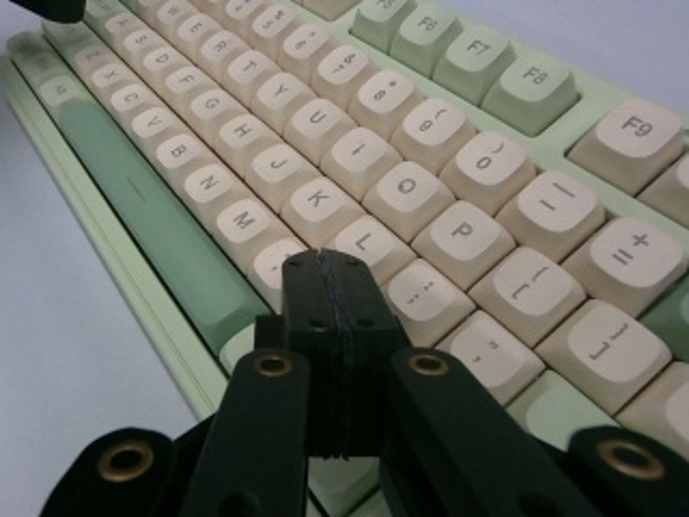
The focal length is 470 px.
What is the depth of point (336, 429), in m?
0.073
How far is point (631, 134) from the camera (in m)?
0.109
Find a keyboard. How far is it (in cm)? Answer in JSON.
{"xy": [259, 130], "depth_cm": 14.6}
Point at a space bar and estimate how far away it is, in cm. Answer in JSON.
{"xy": [220, 304], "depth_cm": 11.9}
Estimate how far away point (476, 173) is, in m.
0.117
